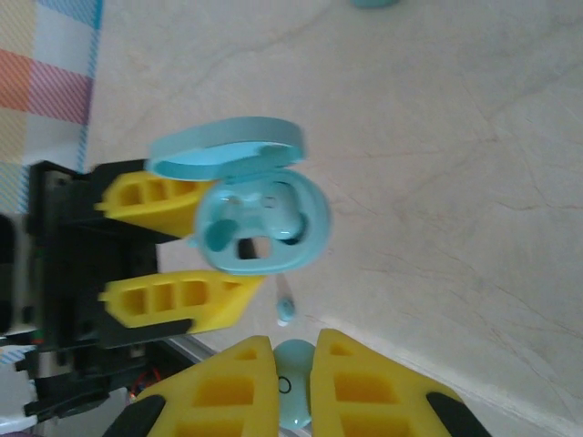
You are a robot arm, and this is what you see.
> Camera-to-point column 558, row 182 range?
23.6 centimetres.
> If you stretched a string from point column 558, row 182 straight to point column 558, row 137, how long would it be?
3.0 centimetres.
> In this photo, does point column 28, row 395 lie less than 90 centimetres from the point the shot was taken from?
Yes.
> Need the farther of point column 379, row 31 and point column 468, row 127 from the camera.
Point column 379, row 31.
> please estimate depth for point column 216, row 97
43.1 centimetres.
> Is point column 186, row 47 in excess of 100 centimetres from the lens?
No.
